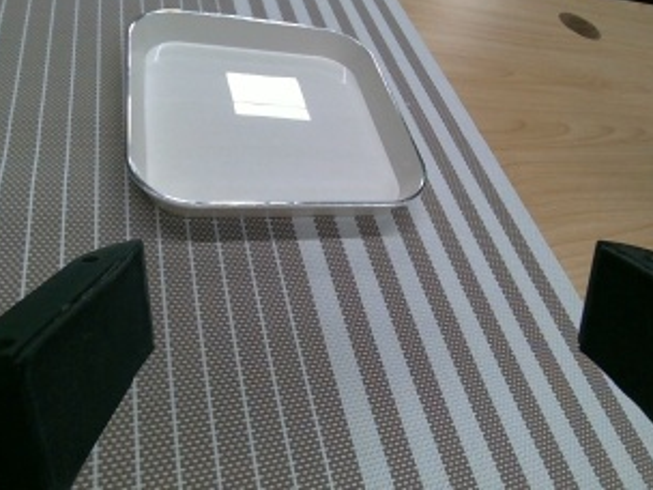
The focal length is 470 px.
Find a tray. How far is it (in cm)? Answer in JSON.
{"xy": [269, 134], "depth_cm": 26.1}
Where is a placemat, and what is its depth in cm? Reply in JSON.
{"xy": [366, 362], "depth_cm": 19.6}
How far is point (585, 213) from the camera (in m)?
0.30
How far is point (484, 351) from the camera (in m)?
0.22
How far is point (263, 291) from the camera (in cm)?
20.3
